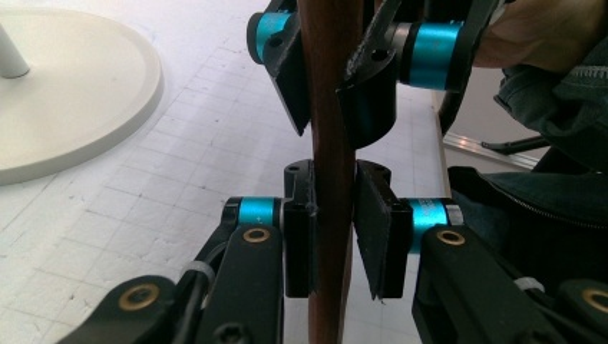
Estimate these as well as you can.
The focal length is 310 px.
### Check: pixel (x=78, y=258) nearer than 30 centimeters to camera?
yes

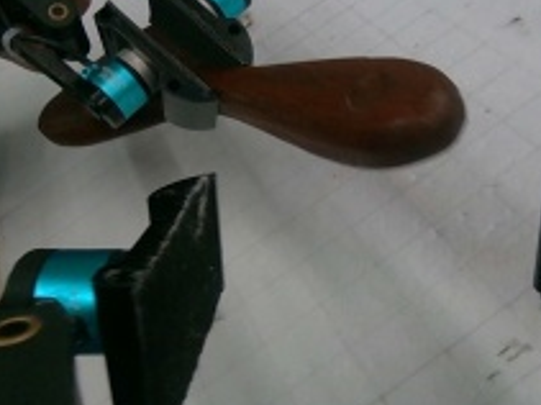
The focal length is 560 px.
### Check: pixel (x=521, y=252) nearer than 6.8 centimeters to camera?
no

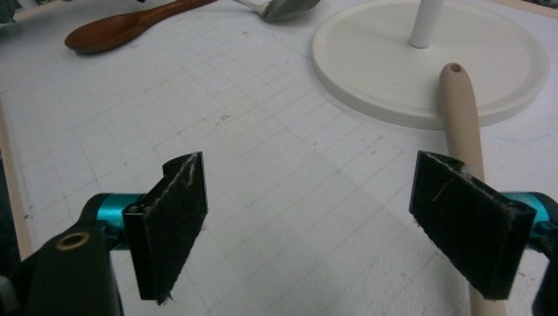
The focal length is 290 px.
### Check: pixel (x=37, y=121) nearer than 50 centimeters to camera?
yes

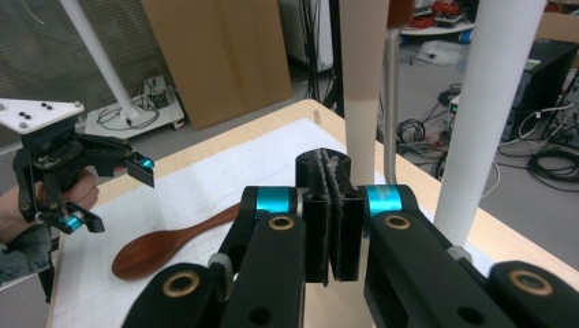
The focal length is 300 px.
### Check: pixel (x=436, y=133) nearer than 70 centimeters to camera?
no

